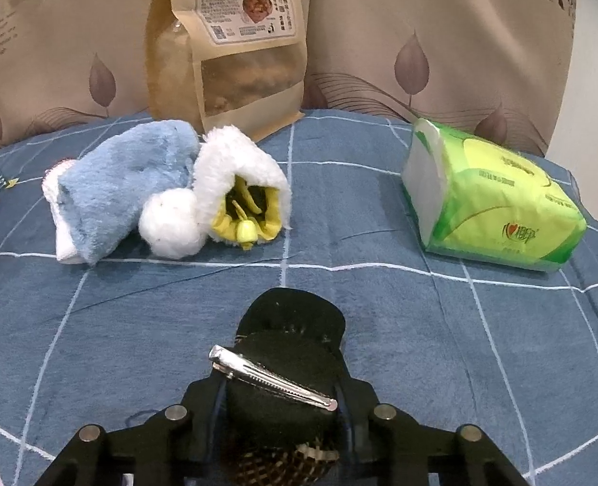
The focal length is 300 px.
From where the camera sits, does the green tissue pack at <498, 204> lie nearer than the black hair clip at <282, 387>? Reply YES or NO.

NO.

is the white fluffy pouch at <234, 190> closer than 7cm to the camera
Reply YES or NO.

NO.

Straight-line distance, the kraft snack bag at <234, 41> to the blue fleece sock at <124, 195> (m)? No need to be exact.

~0.17m.

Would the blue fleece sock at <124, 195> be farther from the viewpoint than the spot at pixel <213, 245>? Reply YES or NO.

NO.

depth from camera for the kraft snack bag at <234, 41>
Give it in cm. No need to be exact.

~21cm.

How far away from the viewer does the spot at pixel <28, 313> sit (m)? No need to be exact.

~0.12m.

